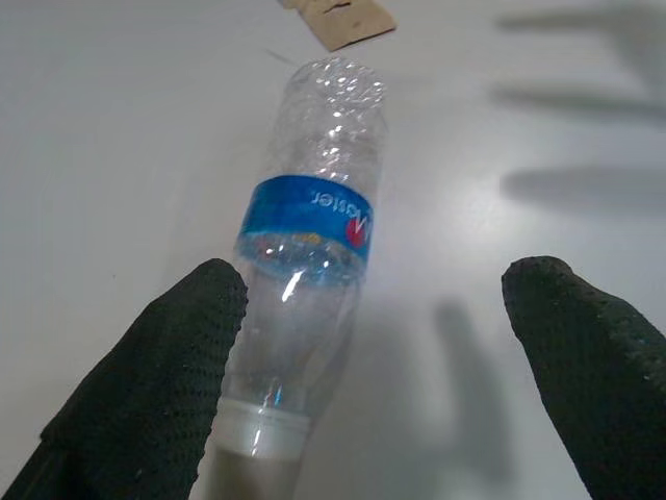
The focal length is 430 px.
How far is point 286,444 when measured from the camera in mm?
147

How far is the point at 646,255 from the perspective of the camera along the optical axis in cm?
17.5

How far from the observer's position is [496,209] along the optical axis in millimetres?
197

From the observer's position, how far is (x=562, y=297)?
0.266ft

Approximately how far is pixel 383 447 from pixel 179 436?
0.341 ft

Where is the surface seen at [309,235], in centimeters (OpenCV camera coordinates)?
(-0.9, -0.6, 15.9)

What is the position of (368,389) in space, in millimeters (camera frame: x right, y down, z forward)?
(13, 52, 160)

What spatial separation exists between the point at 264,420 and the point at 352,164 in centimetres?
11.0

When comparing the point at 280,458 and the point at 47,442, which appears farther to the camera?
the point at 280,458

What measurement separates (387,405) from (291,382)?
0.037 metres

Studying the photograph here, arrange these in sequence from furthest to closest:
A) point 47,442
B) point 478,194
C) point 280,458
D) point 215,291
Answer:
point 478,194 → point 280,458 → point 215,291 → point 47,442

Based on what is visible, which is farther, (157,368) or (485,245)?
(485,245)

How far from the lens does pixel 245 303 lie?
4.05 inches

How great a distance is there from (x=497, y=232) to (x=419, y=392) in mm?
81

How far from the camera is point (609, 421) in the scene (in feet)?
0.219

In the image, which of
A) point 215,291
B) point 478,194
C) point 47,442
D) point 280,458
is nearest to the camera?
point 47,442

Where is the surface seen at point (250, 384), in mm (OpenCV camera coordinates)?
(-30, 48, 152)

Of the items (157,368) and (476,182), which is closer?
(157,368)

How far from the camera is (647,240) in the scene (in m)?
0.179

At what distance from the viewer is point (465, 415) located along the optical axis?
153mm

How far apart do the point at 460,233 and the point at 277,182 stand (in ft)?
0.282

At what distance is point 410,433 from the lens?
152mm

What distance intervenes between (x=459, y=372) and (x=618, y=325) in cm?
9.8
